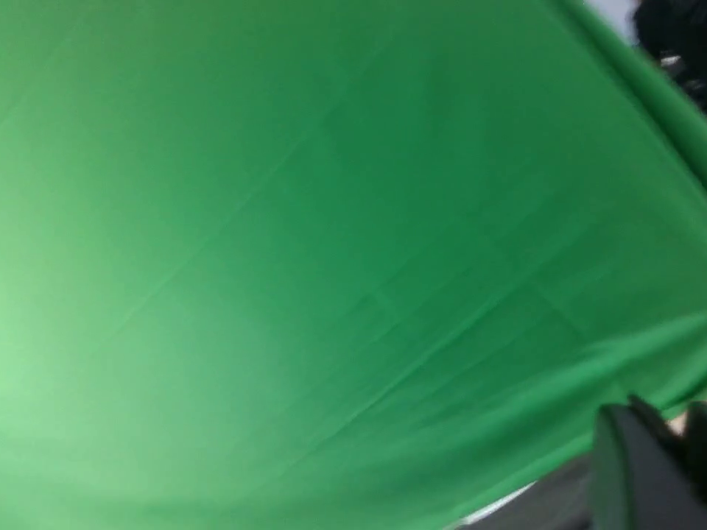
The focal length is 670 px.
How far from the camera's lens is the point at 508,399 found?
0.712 m

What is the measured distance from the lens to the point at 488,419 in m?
0.719

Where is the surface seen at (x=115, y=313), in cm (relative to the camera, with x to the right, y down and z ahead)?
(-24.2, 5.0, 70.7)

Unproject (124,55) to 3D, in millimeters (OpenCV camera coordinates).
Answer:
(-205, -189, 629)

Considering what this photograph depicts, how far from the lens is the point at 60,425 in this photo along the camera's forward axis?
0.788 metres

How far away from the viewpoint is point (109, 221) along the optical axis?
67.5 cm

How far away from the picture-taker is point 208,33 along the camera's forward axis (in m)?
0.605

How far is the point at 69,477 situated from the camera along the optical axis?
2.719 ft

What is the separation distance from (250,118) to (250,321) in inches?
8.03

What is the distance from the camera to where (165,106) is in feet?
2.073

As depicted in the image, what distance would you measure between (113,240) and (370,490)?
0.395 m

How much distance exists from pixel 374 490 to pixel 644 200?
439 millimetres

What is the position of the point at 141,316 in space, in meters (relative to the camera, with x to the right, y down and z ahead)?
(-0.215, 0.053, 0.704)

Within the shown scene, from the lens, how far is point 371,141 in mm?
611

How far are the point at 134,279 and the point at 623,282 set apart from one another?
0.489 metres

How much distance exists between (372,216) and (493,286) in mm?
143

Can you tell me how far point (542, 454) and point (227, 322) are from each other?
0.374 m

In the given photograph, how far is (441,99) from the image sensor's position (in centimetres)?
59.5
